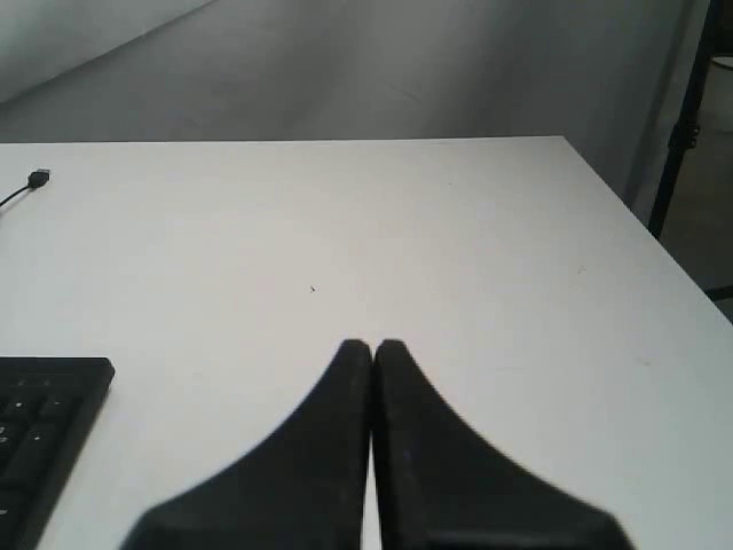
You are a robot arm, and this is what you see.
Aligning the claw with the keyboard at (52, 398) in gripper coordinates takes 17.2 cm left and 11.1 cm down.
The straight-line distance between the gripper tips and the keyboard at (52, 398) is 26.4 cm.
